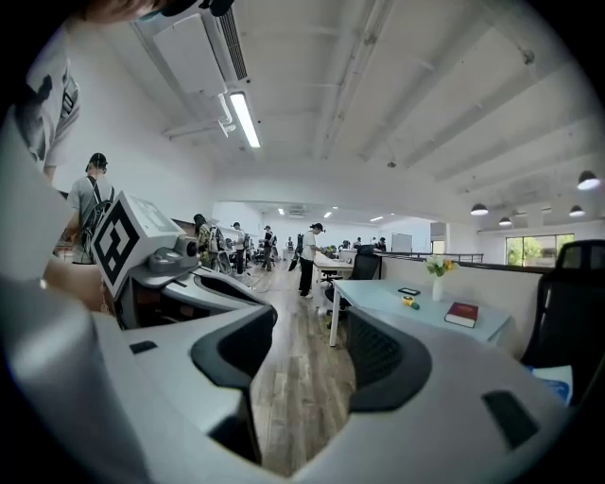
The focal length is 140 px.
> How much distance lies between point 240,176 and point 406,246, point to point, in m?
6.18
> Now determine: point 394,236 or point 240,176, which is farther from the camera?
point 394,236
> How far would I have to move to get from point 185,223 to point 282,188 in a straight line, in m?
2.36
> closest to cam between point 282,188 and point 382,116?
point 382,116
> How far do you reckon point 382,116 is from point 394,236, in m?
4.08
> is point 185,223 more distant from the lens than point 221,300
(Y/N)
Y
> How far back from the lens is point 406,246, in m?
4.95
